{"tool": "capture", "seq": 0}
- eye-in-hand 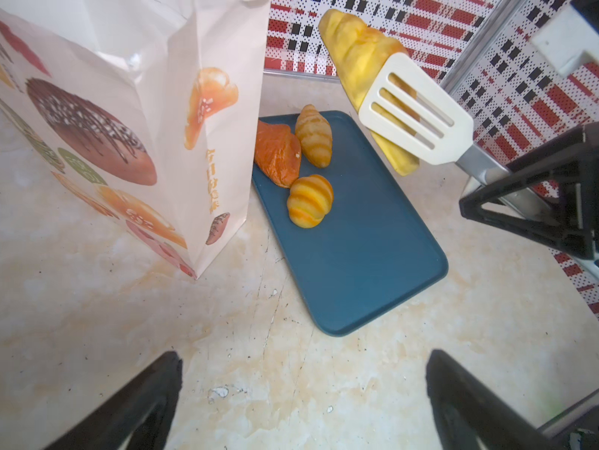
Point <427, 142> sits 20.4 cm from the camera.
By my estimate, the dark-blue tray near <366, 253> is 40.4 cm from the camera.
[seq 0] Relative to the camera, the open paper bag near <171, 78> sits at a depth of 12.2 cm.
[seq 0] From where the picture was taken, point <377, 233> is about 42.8 cm away.
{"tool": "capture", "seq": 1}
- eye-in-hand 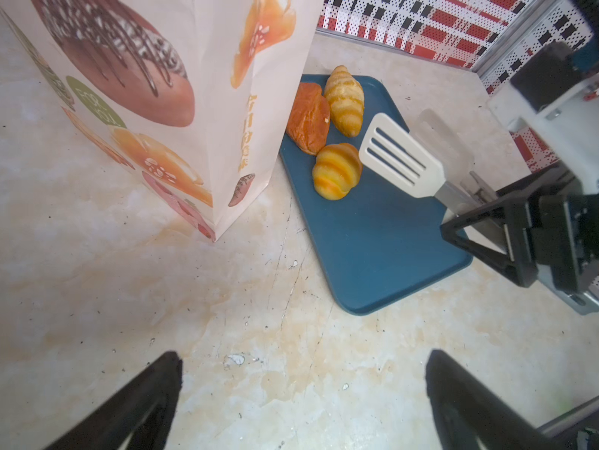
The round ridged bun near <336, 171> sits 34.0 cm from the camera.
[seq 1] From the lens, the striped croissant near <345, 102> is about 40.5 cm away.
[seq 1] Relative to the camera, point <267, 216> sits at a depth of 33.6 cm.
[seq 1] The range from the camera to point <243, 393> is 25.7 cm.
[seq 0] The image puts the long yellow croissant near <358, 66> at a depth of 20.2 cm.
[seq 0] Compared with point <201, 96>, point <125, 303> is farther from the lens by 13.1 cm.
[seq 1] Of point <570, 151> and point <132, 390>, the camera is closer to point <132, 390>.
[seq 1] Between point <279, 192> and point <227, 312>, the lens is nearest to point <227, 312>.
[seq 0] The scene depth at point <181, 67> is 12.7 cm.
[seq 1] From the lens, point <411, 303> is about 35.2 cm away.
